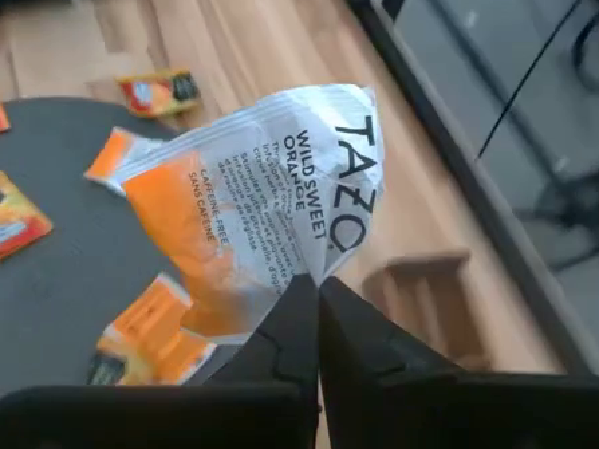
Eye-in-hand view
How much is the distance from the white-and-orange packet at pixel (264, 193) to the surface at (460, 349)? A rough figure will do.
311 mm
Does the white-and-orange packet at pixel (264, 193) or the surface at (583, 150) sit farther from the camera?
the surface at (583, 150)
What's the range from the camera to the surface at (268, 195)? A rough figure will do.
110 mm
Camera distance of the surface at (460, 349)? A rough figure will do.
365 mm
